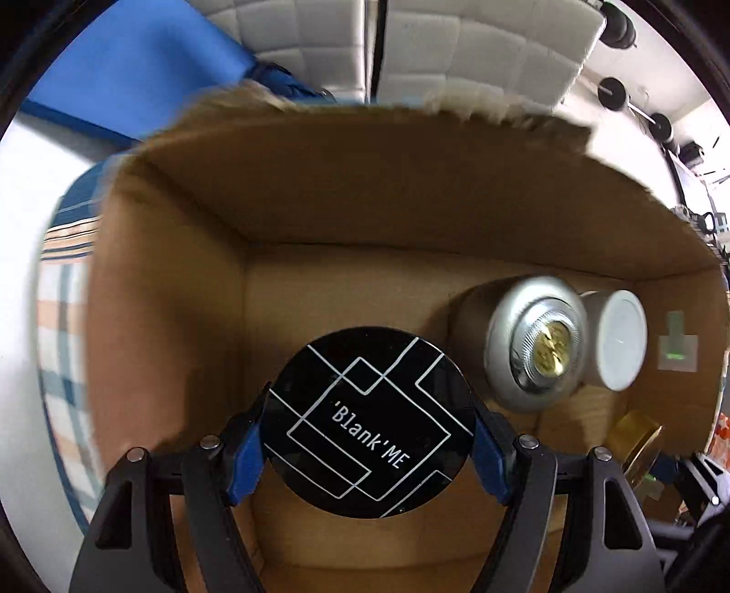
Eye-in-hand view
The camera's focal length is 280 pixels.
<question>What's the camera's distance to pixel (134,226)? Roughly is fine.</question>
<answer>6 cm</answer>
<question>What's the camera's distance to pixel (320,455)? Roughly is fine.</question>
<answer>8 cm</answer>
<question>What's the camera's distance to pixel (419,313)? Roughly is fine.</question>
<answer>15 cm</answer>
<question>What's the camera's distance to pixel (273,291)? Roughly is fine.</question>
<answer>15 cm</answer>
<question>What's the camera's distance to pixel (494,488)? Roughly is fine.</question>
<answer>6 cm</answer>
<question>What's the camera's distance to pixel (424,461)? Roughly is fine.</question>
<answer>8 cm</answer>
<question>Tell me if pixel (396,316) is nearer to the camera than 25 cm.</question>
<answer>yep</answer>
